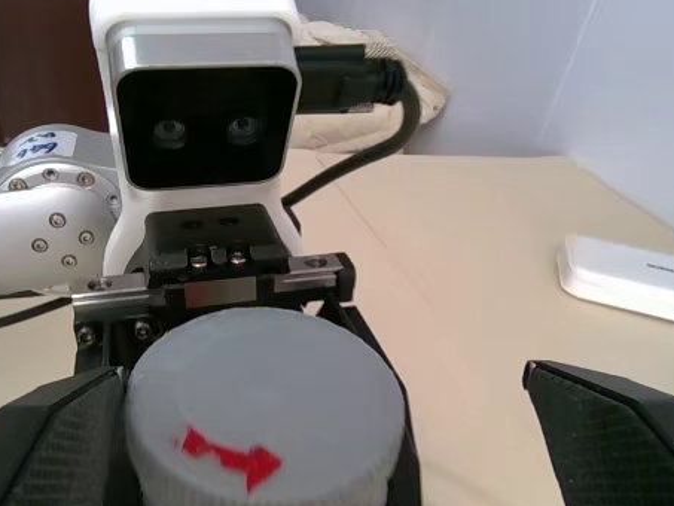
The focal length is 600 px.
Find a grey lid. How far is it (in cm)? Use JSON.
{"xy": [267, 414], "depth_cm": 9.8}
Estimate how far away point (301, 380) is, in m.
0.106
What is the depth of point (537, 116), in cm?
91.6
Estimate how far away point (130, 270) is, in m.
0.177
